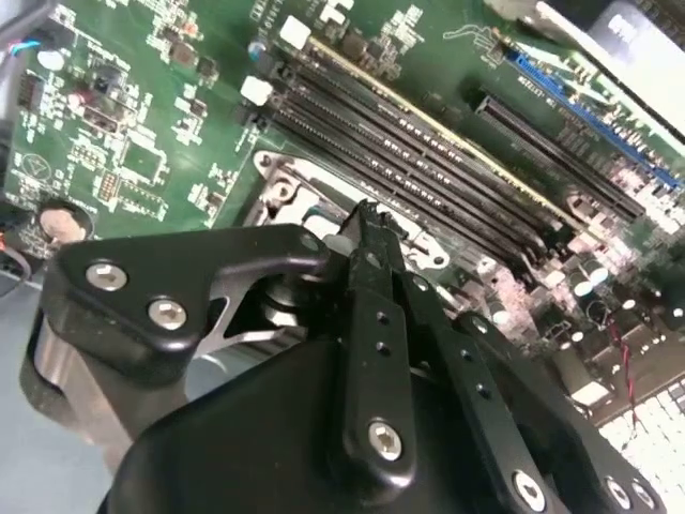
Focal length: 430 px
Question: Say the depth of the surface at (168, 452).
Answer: 5.4 cm

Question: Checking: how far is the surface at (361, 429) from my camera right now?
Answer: 6.2 cm

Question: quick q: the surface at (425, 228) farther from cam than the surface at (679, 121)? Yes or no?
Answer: Yes

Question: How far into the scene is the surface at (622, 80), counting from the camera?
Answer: 9.4 cm

